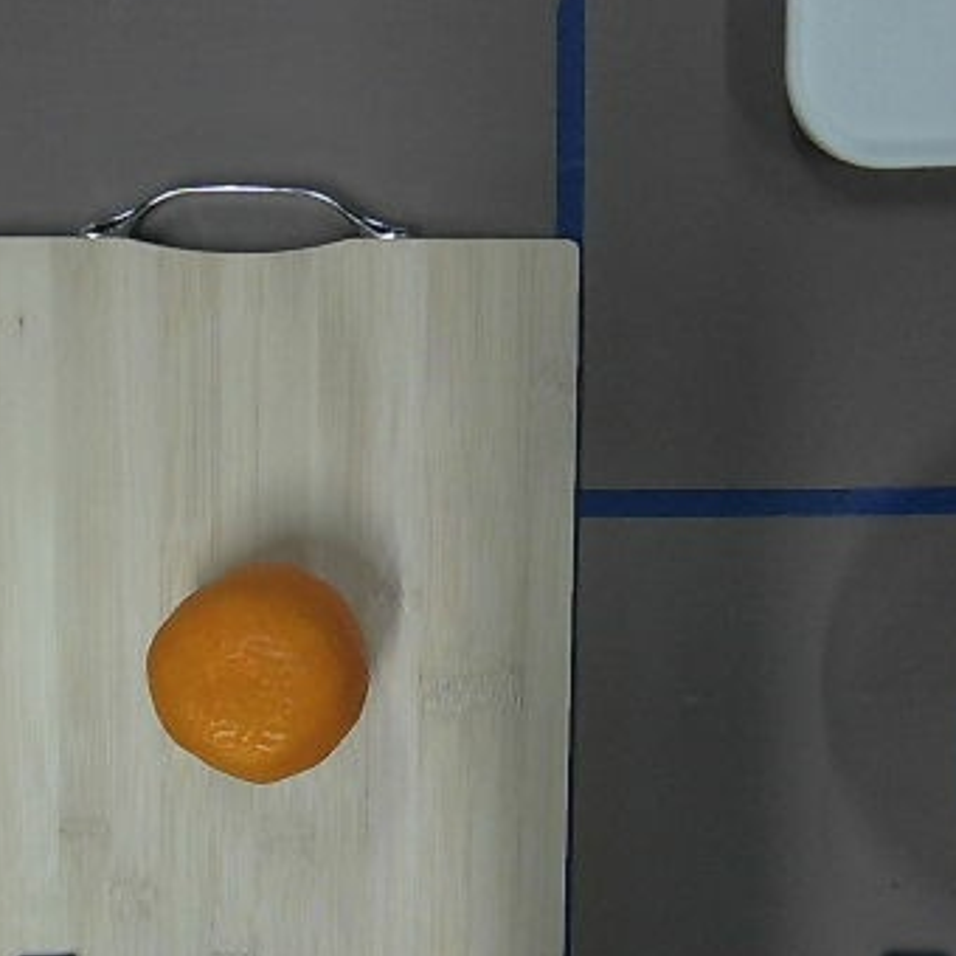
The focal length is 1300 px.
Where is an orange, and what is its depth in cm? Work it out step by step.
Pixel: (260, 670)
Endpoints: (193, 755), (333, 586)
Span in pixels = √((333 − 193)² + (755 − 586)²) = 219 px
Actual span ≈ 7.3 cm
Depth = focal length × actual span ÷ span in pixels = 1300 × 7.3 ÷ 219 = 43.3 cm
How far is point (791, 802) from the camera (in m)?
0.488
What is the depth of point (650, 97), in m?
0.461
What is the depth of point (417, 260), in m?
0.462
